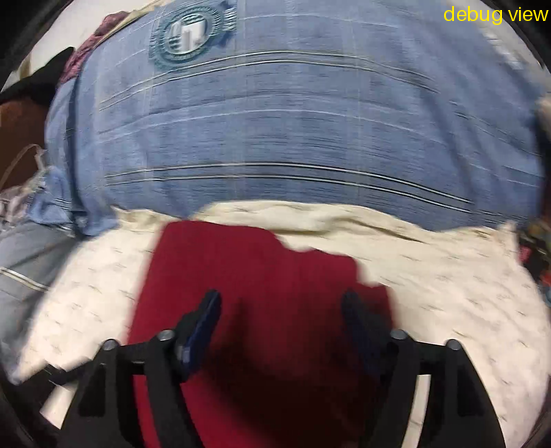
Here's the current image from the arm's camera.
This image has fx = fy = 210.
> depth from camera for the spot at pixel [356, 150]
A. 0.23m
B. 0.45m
A
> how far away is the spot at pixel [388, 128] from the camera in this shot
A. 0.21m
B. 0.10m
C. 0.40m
A
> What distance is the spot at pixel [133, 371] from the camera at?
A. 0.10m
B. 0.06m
B
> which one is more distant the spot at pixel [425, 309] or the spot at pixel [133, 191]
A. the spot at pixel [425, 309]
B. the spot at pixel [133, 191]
B
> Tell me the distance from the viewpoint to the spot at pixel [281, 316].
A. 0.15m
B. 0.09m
A
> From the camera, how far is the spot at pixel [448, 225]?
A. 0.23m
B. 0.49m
A
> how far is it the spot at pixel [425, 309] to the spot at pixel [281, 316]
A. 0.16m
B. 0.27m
A
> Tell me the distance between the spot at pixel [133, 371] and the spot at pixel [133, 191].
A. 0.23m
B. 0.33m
B
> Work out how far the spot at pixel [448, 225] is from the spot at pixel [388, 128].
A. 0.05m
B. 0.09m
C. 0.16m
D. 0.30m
C
